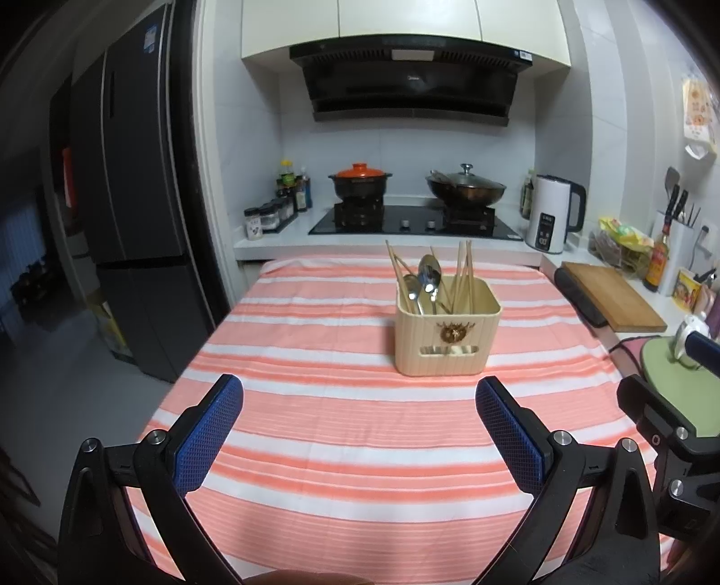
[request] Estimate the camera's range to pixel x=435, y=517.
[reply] About 232 mm
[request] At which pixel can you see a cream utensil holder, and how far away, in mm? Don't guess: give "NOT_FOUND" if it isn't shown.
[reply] x=446, y=335, 389 mm
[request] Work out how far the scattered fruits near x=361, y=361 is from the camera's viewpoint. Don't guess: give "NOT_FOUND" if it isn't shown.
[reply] NOT_FOUND
